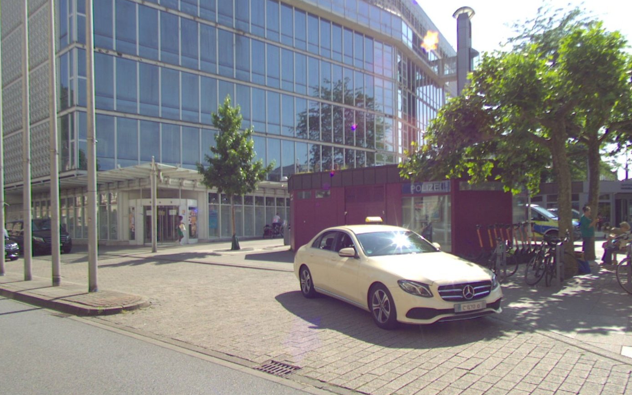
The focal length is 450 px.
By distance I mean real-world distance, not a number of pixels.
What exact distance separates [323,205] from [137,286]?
29.0ft

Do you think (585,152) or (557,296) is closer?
(557,296)

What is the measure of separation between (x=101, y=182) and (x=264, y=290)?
21184 mm

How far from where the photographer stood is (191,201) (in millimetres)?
29352

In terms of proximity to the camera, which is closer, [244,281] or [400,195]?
[244,281]

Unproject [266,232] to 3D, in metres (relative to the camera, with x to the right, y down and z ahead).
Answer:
(-3.70, 2.48, 33.26)

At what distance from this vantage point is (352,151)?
48552 mm

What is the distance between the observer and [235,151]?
2151cm

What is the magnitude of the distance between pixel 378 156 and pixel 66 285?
141 ft

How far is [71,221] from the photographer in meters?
32.8

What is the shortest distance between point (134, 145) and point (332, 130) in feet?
66.6

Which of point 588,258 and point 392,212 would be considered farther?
point 392,212

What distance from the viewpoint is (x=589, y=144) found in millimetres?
14929

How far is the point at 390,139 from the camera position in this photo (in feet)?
175

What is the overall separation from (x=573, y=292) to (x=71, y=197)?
109ft

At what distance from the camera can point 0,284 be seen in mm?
11451

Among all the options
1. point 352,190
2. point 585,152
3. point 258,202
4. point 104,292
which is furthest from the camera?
point 258,202

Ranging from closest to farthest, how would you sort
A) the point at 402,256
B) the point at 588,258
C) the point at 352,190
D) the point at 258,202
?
the point at 402,256 → the point at 588,258 → the point at 352,190 → the point at 258,202

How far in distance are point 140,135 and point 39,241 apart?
1277 cm

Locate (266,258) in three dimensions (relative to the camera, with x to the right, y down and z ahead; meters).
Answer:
(-1.97, 2.34, 17.77)

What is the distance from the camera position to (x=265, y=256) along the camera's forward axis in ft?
61.8

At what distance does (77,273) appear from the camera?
14.7 m

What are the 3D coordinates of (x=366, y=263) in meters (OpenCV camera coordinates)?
(0.78, 1.00, 7.04)
